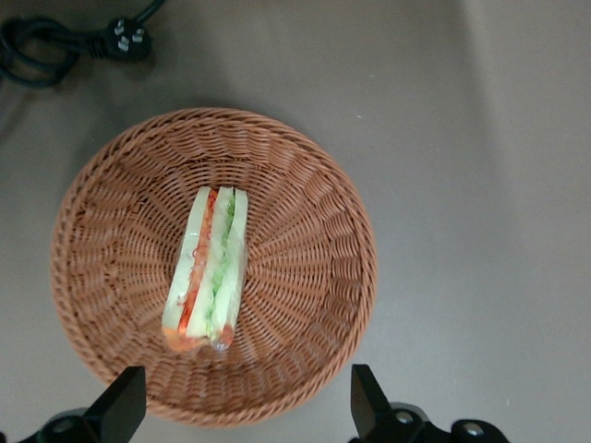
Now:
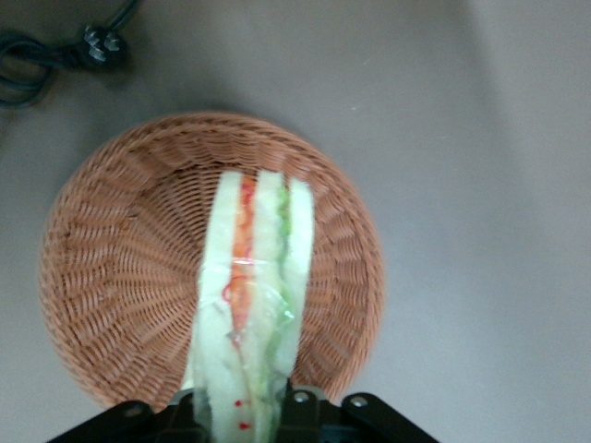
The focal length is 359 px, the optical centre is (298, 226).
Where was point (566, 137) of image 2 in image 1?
[547, 160]
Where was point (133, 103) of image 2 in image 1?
[151, 94]
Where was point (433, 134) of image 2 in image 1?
[429, 146]
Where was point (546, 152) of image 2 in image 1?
[529, 171]
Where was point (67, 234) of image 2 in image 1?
[83, 213]
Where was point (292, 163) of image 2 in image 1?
[300, 162]
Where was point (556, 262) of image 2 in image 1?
[531, 272]
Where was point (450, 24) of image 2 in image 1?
[451, 47]
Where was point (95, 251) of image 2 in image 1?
[106, 231]
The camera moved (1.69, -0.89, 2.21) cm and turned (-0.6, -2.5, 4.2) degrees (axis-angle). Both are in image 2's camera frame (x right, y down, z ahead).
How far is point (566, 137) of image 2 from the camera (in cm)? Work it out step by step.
Same point in image 1: (547, 160)
Lens distortion: small
Without the rotation = (547, 160) rotated by (0.6, 2.5, -4.2) degrees = (566, 135)
Parallax in y = 135 - 137 = -2 px, too small to triangulate
Depth by eye ~ 35.1 cm
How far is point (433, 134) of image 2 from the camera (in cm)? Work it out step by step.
Same point in image 1: (429, 146)
Lens distortion: small
Without the rotation = (429, 146) rotated by (0.6, 2.5, -4.2) degrees = (441, 131)
Parallax in x = 441 - 433 = 8 px, too small to triangulate
Depth by eye ~ 34.8 cm
